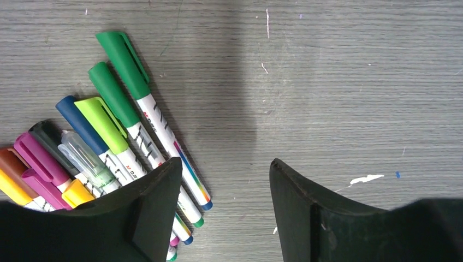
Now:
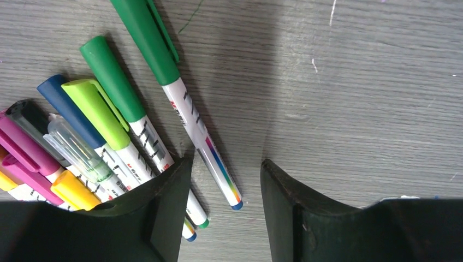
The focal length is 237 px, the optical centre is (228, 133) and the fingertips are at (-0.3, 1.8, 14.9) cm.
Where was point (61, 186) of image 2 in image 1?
[71, 193]
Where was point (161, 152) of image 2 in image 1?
[154, 152]
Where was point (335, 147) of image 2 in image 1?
[297, 134]
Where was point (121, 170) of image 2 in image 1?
[121, 173]
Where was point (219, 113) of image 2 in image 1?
[197, 115]
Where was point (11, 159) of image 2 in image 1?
[29, 173]
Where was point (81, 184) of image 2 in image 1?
[87, 191]
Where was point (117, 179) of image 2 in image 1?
[118, 184]
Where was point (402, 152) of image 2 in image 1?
[353, 133]
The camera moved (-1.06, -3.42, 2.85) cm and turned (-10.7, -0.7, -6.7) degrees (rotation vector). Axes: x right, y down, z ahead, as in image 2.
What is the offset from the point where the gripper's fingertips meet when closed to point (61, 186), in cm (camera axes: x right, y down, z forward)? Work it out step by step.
Match in image 1: (71, 193)
Lens distortion: small
Without the rotation = (71, 193) rotated by (10.7, 0.7, 6.7) degrees = (75, 130)
Parallax in y = 130 - 186 = -56 px
Pixels from centre = 130 - 133 = -3 px
Depth = (focal length · move down - pixels from centre · move ahead) / parallax = (237 · (-3.42) - (-3) · 2.85) / (-56) = (-810.54 - (-8.55)) / (-56) = -801.99 / (-56) = 14.3 cm
Right of the camera = (x - centre x) · depth / focal length = (61 - 228) · 14.3 / 237 = -10.1 cm
Down from the camera = (y - centre y) · depth / focal length = (186 - 133) · 14.3 / 237 = 3.2 cm
From the fingertips = (right, down, depth) - fingertips = (-10.1, 3.2, 14.3) - (-0.3, 1.8, 14.9) = (-9.8, 1.4, -0.6) cm
If I closed now, would that point be between the fingertips? no
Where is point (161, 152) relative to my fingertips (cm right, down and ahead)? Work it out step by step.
Match in image 1: (154, 152)
Lens distortion: small
Without the rotation = (154, 152) rotated by (10.7, 0.7, 6.7) degrees = (158, 99)
Parallax in y = 99 - 152 = -53 px
Pixels from centre = 99 - 133 = -34 px
Depth = (focal length · move down - pixels from centre · move ahead) / parallax = (237 · (-3.42) - (-34) · 2.85) / (-53) = (-810.54 - (-96.9)) / (-53) = -713.64 / (-53) = 13.5 cm
Right of the camera = (x - centre x) · depth / focal length = (161 - 228) · 13.5 / 237 = -3.8 cm
Down from the camera = (y - centre y) · depth / focal length = (152 - 133) · 13.5 / 237 = 1.1 cm
From the fingertips = (right, down, depth) - fingertips = (-3.8, 1.1, 13.5) - (-0.3, 1.8, 14.9) = (-3.5, -0.7, -1.4) cm
If I closed now, would that point be between the fingertips? maybe
